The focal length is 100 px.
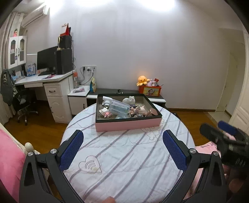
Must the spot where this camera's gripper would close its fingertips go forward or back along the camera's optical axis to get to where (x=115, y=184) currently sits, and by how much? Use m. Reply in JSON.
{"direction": "forward", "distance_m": 0.054}

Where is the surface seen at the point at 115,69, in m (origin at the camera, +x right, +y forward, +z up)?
(-0.111, 1.490, 0.532)

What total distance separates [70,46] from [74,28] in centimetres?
35.3

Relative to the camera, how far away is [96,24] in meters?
1.106

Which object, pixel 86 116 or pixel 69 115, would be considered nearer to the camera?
pixel 86 116

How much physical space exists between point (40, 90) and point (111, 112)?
2090 mm

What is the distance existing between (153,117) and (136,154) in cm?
17.3

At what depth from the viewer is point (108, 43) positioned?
1.281 metres

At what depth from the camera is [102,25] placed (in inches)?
44.18

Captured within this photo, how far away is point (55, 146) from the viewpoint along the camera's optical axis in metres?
0.922

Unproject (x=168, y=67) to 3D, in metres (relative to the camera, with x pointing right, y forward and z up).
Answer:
(0.818, 1.479, 0.621)

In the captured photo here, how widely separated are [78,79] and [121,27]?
1134 millimetres

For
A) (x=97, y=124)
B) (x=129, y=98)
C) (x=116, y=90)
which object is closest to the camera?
(x=97, y=124)

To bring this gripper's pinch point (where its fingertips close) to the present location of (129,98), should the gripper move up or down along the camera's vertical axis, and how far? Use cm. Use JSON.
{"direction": "up", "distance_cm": 5.9}

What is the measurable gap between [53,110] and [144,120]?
1396 mm

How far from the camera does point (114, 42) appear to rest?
1.278m

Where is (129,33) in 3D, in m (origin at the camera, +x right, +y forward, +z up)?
(0.109, 1.212, 1.077)

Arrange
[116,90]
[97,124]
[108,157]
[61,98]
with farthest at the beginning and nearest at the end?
[116,90] → [61,98] → [97,124] → [108,157]

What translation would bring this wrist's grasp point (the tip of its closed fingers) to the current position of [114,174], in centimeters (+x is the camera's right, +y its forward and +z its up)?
(-2.2, 8.0, -16.4)

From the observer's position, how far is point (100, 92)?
1.460 m

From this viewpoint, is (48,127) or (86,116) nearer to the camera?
(86,116)

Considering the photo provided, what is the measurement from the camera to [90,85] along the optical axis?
54.93 inches

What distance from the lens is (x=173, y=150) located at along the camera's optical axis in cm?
7.9

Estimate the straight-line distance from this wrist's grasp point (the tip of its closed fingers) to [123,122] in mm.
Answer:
235

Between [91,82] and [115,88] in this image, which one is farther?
[115,88]

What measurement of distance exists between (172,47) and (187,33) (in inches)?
20.97

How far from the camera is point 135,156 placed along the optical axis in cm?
27.2
